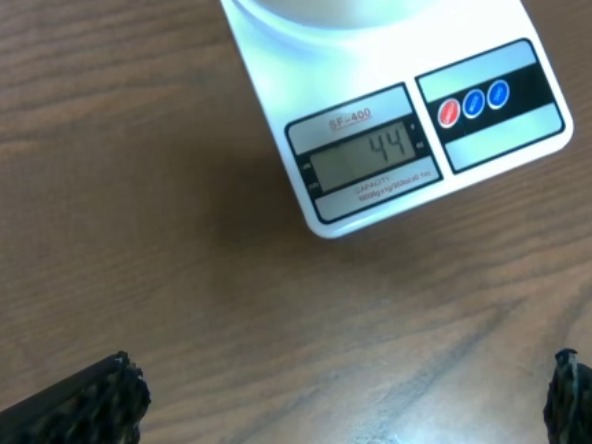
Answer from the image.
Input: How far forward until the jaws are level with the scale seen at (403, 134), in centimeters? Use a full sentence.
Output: The forward distance from the fingertips along the gripper's pointing direction to the scale seen at (403, 134) is 15.7 cm.
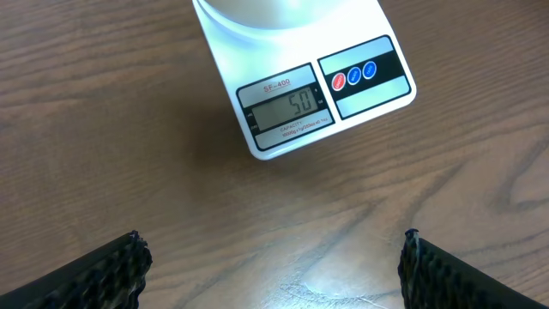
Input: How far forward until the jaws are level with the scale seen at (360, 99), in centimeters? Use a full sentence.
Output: The forward distance from the fingertips along the gripper's pointing direction to the scale seen at (360, 99) is 16.1 cm.
